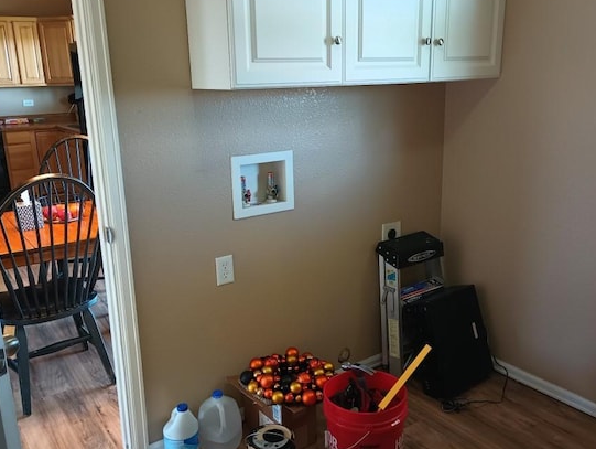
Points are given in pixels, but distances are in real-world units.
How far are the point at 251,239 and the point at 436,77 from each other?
1.01 metres

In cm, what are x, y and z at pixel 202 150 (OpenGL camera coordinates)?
(-36, 28, -214)

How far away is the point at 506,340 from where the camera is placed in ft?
9.20

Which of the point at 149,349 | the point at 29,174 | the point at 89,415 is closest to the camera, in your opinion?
the point at 149,349

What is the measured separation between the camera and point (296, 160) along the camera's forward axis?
7.85 ft

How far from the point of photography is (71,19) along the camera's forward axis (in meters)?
6.90

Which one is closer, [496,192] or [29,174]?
[496,192]

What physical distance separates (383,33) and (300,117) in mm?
471

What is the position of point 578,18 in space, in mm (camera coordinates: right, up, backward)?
(1104, 810, -2249)

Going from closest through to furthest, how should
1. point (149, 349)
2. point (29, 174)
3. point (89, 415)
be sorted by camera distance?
point (149, 349) → point (89, 415) → point (29, 174)

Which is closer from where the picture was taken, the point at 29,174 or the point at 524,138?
the point at 524,138

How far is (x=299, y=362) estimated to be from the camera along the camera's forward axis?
2.39m

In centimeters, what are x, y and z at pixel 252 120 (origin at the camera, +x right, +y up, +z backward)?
(-18, 40, -224)

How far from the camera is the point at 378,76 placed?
7.07 ft

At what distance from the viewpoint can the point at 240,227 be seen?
2.30 meters

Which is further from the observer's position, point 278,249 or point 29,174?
point 29,174

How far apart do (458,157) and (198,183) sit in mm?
1372

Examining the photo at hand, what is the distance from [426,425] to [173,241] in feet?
4.37

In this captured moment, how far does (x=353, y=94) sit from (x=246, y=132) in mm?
572

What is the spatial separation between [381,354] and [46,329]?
2.03 meters

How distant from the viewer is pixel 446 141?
289 centimetres

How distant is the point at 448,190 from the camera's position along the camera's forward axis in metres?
2.94

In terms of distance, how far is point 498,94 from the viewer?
2601mm
